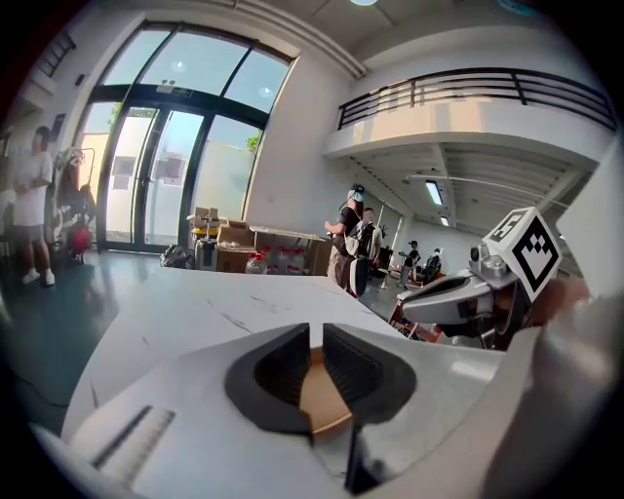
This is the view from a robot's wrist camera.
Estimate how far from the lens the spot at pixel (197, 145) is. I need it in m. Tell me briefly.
1.58 m or so.
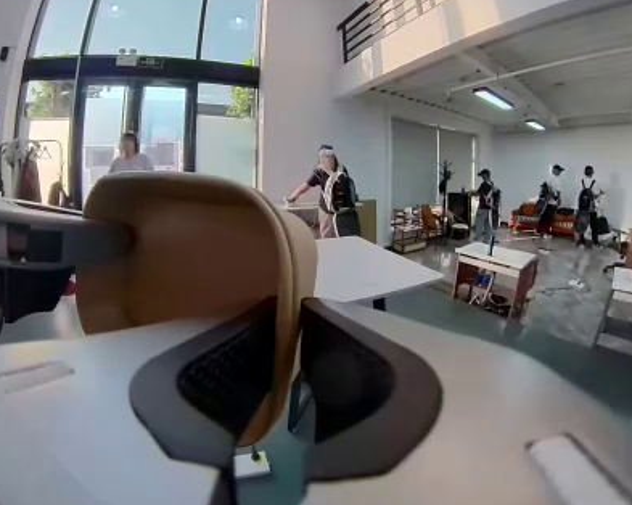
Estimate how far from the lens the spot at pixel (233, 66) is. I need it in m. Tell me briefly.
2.55 m or so.
